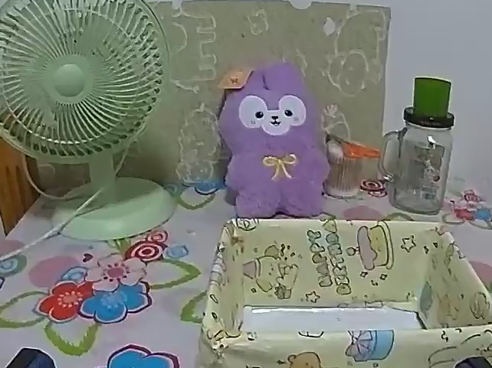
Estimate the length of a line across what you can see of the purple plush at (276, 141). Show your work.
True span: about 13.1 cm
Opposite edges: (227, 147), (323, 136)
Span in pixels = sqrt((323 - 227)^2 + (147 - 136)^2) = 97 px
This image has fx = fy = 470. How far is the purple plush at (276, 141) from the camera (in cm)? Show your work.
Distance = focal length * true span / span in pixels = 470 * 13.1 / 97 = 63.5 cm
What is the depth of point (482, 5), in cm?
63.7
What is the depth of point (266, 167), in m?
0.599
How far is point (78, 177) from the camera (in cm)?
71.7
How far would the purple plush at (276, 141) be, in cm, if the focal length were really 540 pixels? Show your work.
Distance = focal length * true span / span in pixels = 540 * 13.1 / 97 = 72.9 cm
